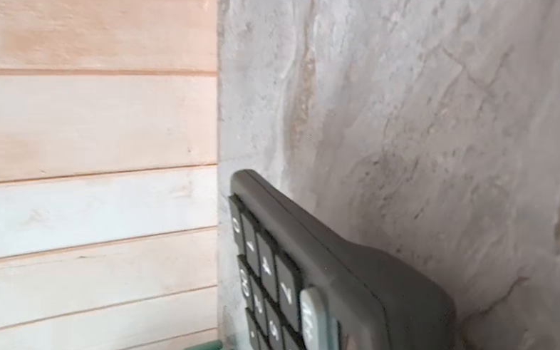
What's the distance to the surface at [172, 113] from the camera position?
Looks like 35.6 centimetres.
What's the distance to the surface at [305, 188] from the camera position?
Looks like 20.9 centimetres.
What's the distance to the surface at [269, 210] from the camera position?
Looks like 14.5 centimetres.
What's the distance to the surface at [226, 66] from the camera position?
Looks like 28.5 centimetres.
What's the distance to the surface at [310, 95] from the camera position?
Looks like 18.9 centimetres.
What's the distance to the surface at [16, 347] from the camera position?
Looks like 46.7 centimetres.
